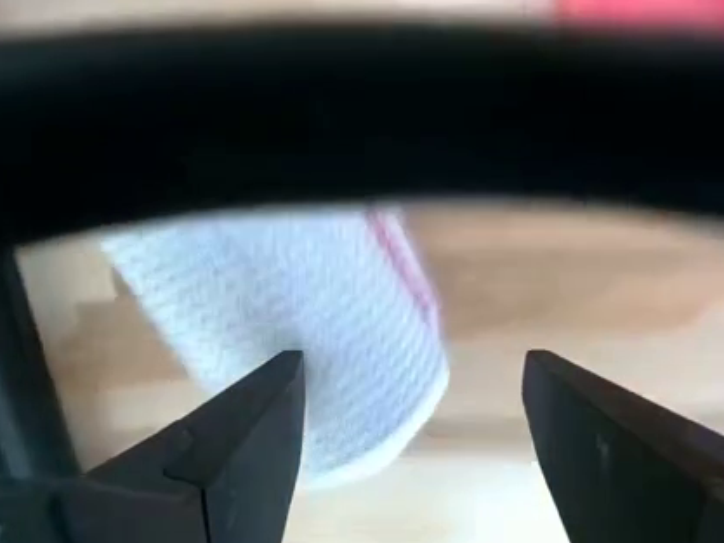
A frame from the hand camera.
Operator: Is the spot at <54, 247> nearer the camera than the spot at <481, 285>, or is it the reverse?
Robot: The spot at <481, 285>
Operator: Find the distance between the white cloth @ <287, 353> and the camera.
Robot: 105mm
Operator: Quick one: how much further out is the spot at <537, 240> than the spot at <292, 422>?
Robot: 56mm
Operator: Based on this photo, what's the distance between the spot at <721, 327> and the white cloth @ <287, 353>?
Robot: 116mm
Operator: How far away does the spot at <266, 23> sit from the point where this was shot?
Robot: 146mm
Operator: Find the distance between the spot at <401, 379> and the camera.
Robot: 128mm
